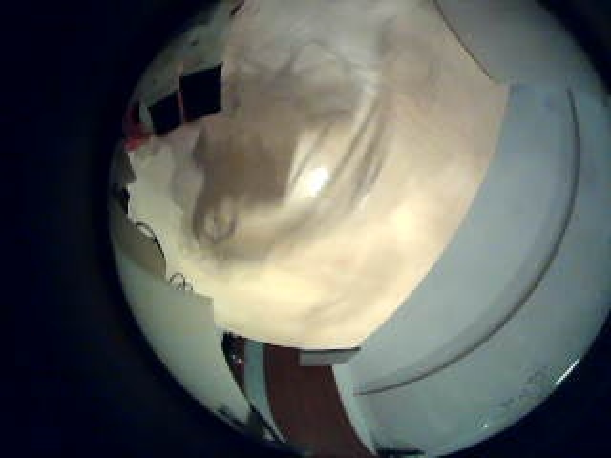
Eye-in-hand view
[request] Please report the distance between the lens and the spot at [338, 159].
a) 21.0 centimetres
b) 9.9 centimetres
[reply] b) 9.9 centimetres
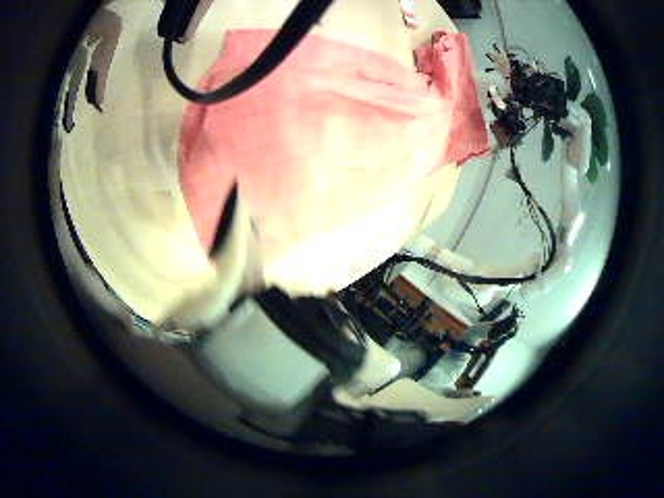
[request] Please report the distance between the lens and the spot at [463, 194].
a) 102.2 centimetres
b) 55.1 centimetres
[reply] a) 102.2 centimetres
